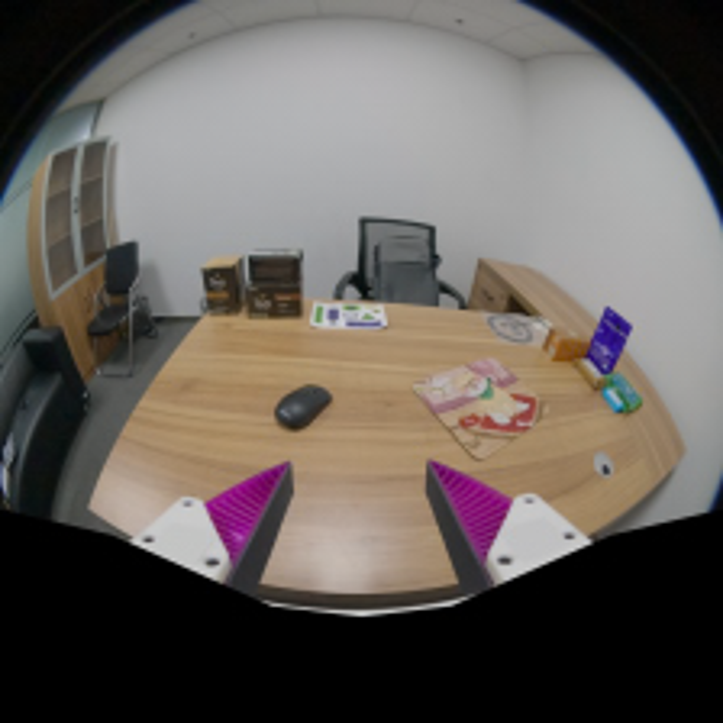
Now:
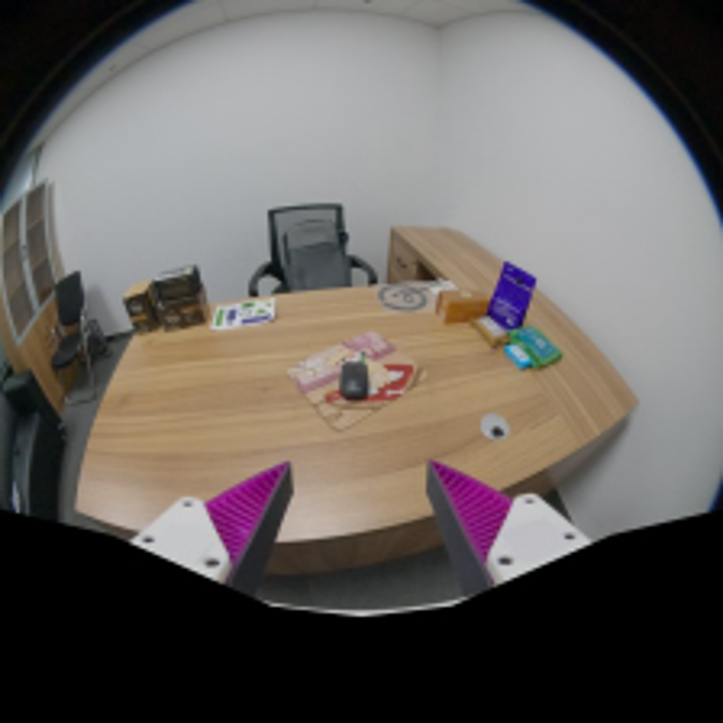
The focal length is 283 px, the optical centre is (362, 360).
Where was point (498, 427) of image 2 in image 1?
[606, 466]
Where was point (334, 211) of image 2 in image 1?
[427, 231]
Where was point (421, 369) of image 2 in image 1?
[543, 403]
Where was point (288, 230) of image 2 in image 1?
[381, 242]
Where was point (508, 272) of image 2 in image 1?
[608, 317]
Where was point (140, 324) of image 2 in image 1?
[216, 302]
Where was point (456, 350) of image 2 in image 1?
[567, 388]
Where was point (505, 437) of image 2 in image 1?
[610, 475]
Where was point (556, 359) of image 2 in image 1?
[638, 406]
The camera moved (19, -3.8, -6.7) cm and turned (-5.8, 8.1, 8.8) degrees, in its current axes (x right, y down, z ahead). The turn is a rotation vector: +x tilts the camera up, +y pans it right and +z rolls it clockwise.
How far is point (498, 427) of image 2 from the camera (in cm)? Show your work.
Same point in image 1: (606, 466)
Lens distortion: too large to triangulate
Depth by eye ~ 53.4 cm
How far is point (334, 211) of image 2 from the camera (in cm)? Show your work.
Same point in image 1: (427, 231)
Lens distortion: too large to triangulate
Depth by eye ~ 141.0 cm
